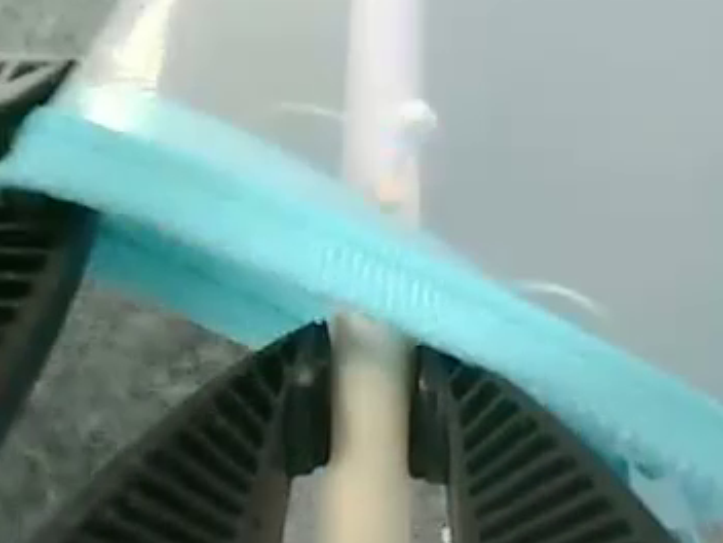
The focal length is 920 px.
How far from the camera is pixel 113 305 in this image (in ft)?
0.759

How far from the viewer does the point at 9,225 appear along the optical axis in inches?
4.87

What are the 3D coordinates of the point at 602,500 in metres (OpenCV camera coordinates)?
(0.025, 0.024, 0.097)

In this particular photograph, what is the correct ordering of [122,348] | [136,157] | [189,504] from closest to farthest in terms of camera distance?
[189,504] < [136,157] < [122,348]

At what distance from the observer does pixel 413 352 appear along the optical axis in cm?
13.3

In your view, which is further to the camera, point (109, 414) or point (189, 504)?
point (109, 414)

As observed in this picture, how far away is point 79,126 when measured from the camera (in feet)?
0.409

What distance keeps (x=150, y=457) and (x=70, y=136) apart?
46 millimetres

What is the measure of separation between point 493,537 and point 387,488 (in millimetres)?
35

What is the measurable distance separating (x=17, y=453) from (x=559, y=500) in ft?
0.571

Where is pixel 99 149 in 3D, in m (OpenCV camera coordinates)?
(-0.034, -0.016, 0.124)

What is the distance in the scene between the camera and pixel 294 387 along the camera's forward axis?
117 mm

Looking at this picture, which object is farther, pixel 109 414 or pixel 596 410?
pixel 109 414

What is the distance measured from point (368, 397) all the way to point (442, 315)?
0.050ft

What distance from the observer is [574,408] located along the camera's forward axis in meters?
0.133

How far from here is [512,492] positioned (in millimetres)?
100

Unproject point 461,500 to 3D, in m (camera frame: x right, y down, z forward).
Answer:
(0.011, 0.024, 0.100)

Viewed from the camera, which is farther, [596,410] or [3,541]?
[3,541]

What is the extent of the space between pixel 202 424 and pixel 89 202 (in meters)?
0.037

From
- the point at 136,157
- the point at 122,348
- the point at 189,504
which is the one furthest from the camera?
the point at 122,348

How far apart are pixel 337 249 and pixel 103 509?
0.156 ft

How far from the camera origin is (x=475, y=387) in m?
0.119

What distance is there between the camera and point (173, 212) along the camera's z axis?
126 millimetres
